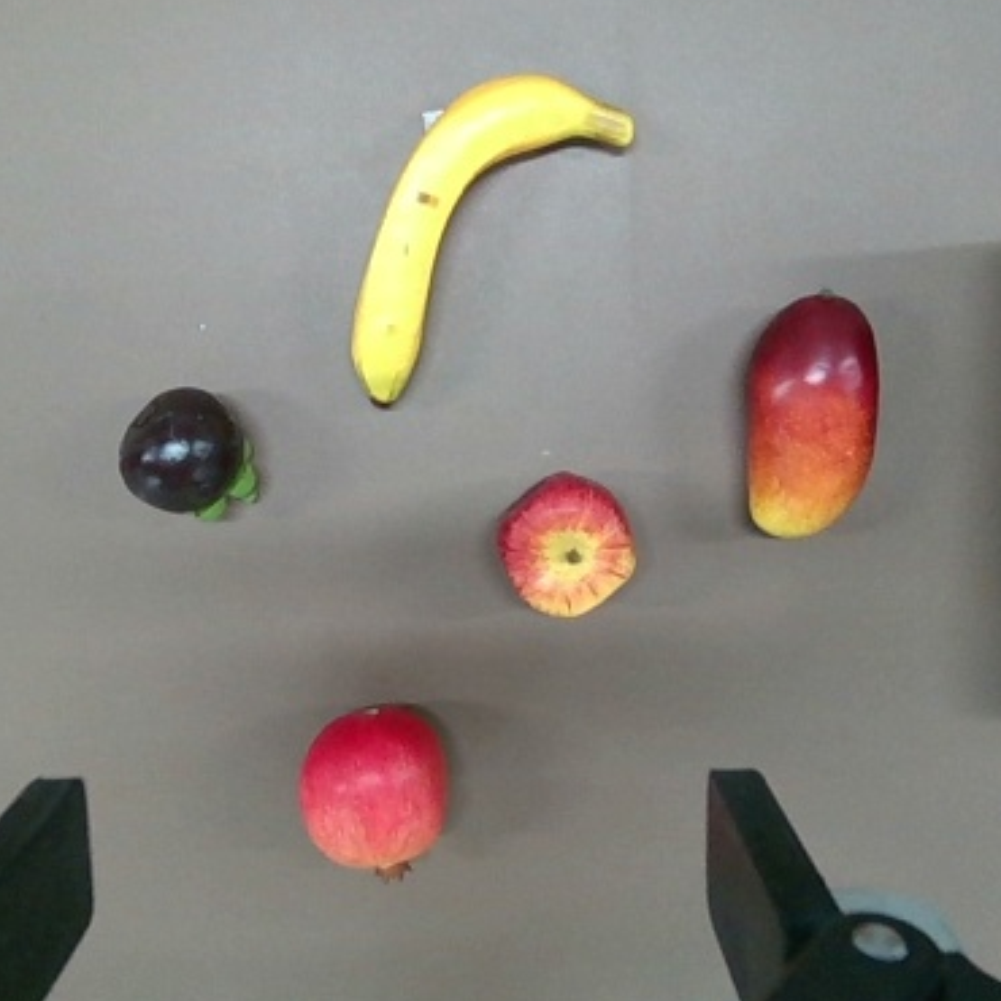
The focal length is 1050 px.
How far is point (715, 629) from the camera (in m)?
0.562
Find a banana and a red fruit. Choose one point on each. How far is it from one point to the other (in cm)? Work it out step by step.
Banana: at (512, 117), depth ≈ 50.5 cm
Red fruit: at (374, 780), depth ≈ 50.9 cm
Gap in the image plane ≈ 32.8 cm
Depth gap = 50.9 - 50.5 = 0.4 cm
Total distance = sqrt(gap in the image plane^2 + depth gap^2) = sqrt(32.8^2 + 0.4^2) = 32.8 cm
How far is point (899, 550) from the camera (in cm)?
55.6
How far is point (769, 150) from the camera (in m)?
0.538
